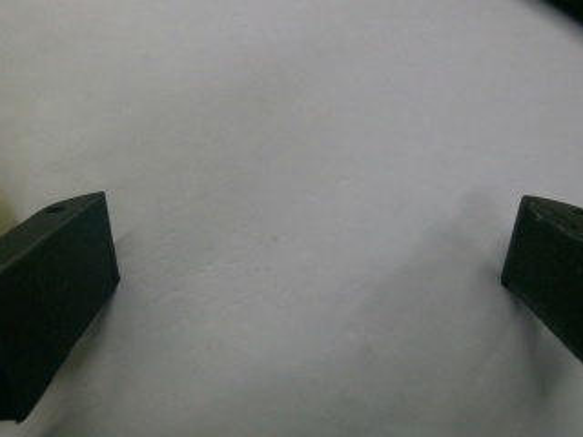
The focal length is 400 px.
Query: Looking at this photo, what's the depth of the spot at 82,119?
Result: roughly 0.111 metres
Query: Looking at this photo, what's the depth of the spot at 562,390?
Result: roughly 0.088 metres
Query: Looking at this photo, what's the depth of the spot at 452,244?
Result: roughly 0.102 metres
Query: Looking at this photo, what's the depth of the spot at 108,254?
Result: roughly 0.082 metres
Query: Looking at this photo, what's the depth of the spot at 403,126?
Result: roughly 0.116 metres
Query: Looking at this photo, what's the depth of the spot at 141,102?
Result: roughly 0.115 metres
